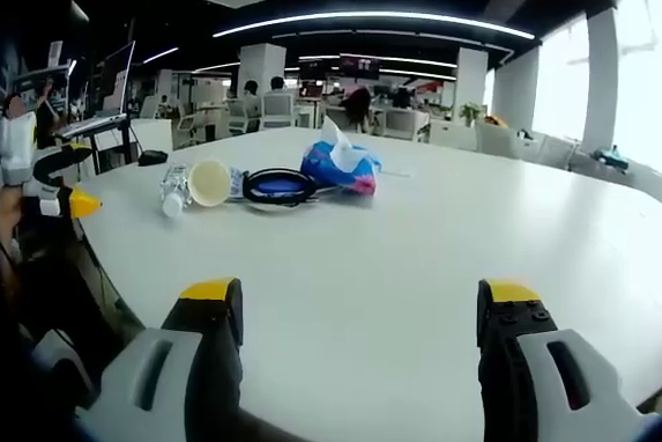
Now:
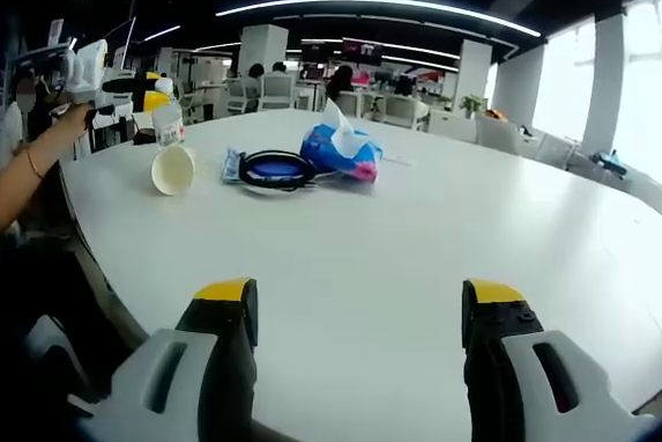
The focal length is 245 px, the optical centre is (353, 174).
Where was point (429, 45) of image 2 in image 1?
[425, 56]
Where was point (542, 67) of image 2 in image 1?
[538, 69]
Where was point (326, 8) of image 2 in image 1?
[321, 25]
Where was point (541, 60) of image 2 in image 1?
[536, 63]
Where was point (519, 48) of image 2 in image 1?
[514, 51]
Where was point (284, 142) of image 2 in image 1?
[285, 160]
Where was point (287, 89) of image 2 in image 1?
[287, 108]
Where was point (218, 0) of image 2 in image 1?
[215, 21]
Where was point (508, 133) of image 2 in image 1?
[508, 138]
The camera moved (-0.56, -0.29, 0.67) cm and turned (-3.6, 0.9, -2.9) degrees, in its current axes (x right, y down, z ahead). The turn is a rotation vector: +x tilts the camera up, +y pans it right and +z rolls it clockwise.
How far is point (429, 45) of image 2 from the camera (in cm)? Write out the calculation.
Same point in image 1: (425, 56)
Lens distortion: too large to triangulate
Depth ~ 461.0 cm
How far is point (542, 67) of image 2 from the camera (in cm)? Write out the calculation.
Same point in image 1: (538, 69)
Lens distortion: too large to triangulate
Depth ~ 256.0 cm
